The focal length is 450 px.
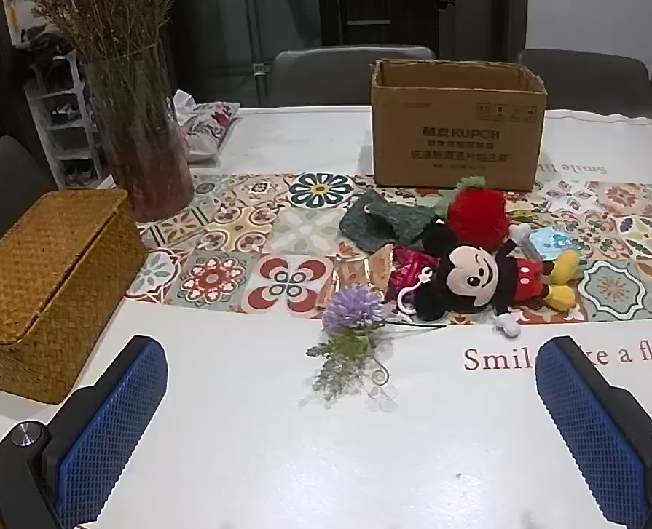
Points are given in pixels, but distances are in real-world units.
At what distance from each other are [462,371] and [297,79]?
751mm

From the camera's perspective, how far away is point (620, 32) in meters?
1.30

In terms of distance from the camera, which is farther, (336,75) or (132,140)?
(336,75)

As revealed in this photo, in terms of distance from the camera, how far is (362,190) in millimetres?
640

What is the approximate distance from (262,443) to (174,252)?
0.30 meters

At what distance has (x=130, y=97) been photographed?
1.687ft

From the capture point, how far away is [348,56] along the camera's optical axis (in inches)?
35.06

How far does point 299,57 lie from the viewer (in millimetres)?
901

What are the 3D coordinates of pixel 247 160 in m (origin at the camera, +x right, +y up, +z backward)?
(-0.136, 0.176, -0.745)

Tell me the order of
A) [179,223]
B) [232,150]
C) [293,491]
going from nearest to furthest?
1. [293,491]
2. [179,223]
3. [232,150]

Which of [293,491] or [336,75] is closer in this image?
[293,491]

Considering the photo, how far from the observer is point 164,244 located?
1.901 feet

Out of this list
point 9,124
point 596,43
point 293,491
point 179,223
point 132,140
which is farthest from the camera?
point 9,124

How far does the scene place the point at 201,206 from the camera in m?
0.64

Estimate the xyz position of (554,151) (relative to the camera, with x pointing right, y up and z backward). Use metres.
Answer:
(0.395, 0.189, -0.687)

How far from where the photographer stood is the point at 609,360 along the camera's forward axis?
14.44 inches

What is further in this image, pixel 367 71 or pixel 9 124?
pixel 9 124

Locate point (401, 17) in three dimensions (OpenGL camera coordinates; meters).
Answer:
(0.585, 1.934, -3.108)

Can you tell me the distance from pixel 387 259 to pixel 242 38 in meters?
1.66

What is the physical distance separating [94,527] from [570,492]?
0.38 m

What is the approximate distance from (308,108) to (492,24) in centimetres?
122.6

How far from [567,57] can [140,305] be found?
0.97m

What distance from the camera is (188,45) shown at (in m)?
1.79
